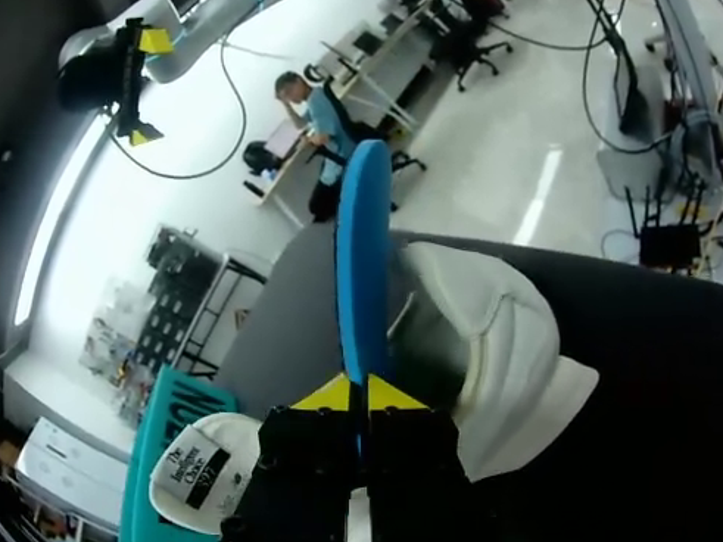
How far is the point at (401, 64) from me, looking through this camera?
approximately 3.13 m
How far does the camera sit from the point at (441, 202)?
approximately 1.75 m
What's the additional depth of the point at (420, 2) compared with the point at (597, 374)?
approximately 2.63 m
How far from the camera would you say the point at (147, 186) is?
approximately 2.36 m
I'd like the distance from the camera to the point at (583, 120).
approximately 1.09 m
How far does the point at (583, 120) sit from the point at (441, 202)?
approximately 0.96 m
